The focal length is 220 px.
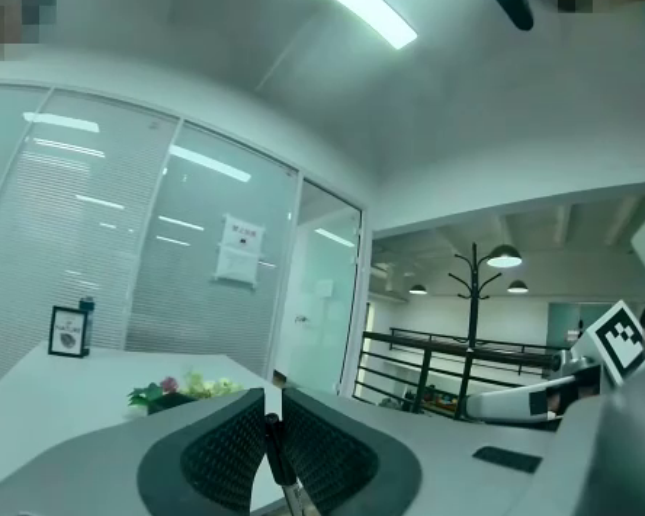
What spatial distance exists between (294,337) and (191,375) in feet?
7.030

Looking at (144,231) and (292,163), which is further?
(292,163)

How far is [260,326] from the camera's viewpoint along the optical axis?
1.600 metres

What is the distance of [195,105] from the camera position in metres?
1.458

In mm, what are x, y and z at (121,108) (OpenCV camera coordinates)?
(-1407, -1195, 1052)

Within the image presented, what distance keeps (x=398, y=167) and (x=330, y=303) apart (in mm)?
1825

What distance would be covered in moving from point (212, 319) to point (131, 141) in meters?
1.432

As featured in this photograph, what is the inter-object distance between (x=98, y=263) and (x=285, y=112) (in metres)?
2.158

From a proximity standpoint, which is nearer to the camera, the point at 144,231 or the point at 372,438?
the point at 372,438

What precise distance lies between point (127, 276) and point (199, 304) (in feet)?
1.696

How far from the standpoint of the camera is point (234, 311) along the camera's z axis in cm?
147.4

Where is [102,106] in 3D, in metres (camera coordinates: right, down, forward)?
(-1.518, -1.202, 0.951)

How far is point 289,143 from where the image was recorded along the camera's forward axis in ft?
6.676

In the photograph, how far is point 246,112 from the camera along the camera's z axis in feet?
5.802

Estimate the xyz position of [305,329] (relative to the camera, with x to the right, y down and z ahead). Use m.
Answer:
(-0.182, 0.848, 2.527)

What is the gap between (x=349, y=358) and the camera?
86.07 inches

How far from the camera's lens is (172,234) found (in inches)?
48.93

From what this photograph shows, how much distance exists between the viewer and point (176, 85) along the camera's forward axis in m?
1.362

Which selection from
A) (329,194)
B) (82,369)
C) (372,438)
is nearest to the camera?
(372,438)

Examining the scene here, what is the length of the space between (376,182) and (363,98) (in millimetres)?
1032

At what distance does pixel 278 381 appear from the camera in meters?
2.769

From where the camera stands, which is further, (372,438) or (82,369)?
(82,369)

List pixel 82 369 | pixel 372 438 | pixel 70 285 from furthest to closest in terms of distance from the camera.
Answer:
pixel 70 285 → pixel 82 369 → pixel 372 438
